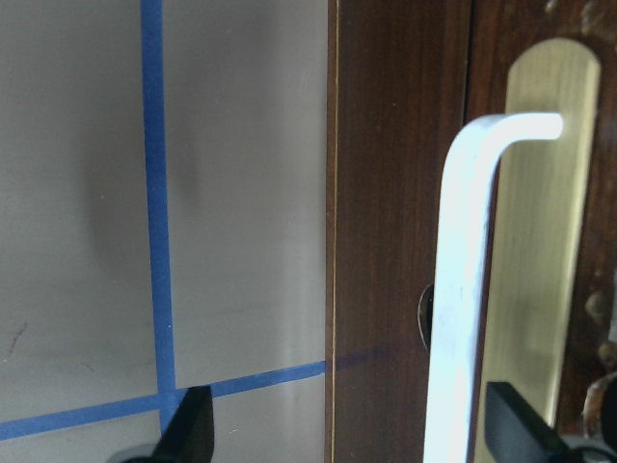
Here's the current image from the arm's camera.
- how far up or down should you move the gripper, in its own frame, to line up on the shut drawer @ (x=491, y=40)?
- Up: 123 mm.
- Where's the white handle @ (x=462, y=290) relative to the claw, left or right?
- Right.
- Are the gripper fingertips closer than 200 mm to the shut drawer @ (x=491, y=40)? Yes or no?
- Yes.
